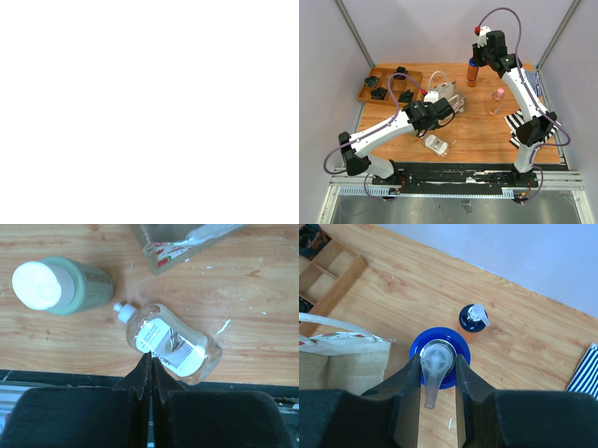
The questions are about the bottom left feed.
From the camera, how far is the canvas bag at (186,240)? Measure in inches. Roughly 6.4 inches from the viewpoint.
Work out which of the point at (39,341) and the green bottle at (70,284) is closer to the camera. The green bottle at (70,284).
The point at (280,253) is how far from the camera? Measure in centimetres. Close to 29.1 centimetres.
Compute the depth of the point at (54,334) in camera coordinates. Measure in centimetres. Approximately 36.1 centimetres.
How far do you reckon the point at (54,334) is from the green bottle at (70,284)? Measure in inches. I'd say 8.0 inches.
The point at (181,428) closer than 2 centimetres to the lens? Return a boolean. False
